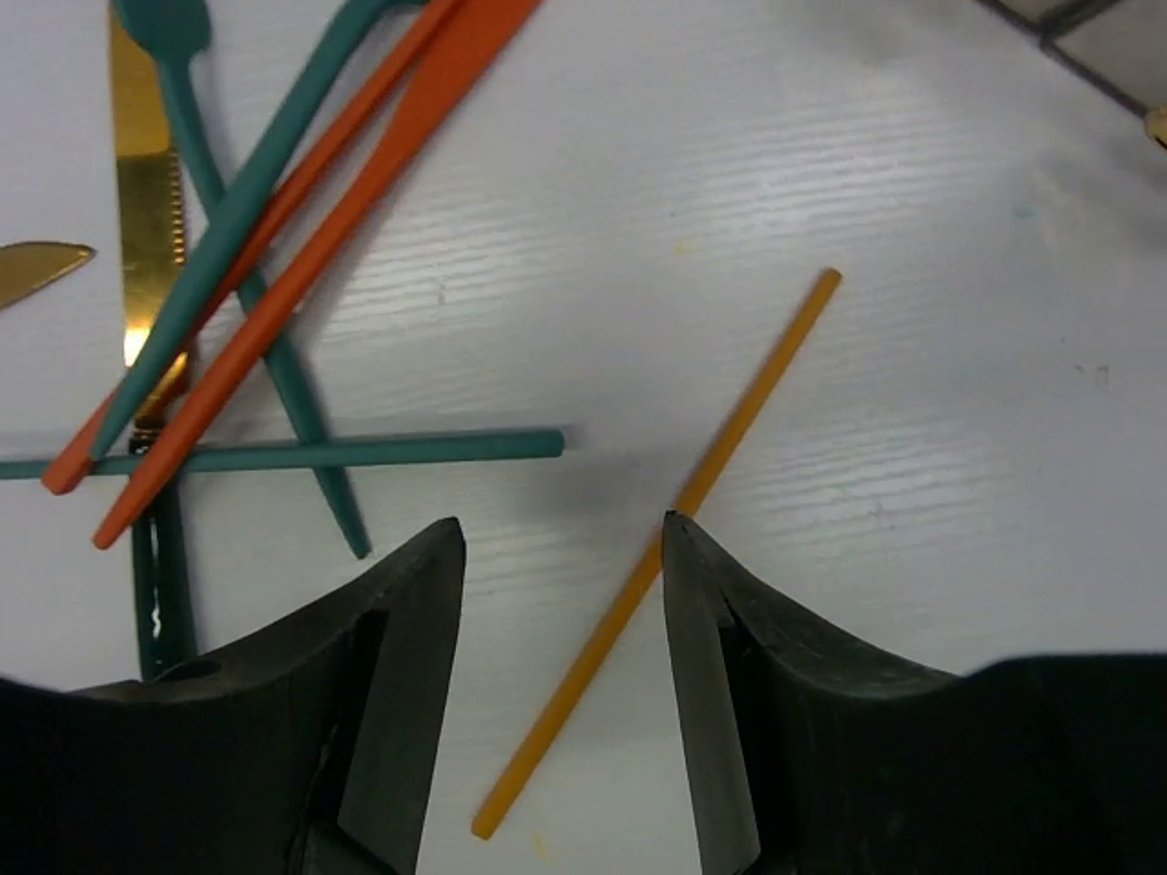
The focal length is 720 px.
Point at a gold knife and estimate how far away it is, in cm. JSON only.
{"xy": [33, 263], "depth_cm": 18.9}
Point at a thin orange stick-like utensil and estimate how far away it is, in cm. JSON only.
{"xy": [476, 35], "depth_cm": 16.8}
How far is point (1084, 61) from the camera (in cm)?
15.8
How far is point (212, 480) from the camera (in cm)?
19.8
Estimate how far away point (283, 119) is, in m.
0.162
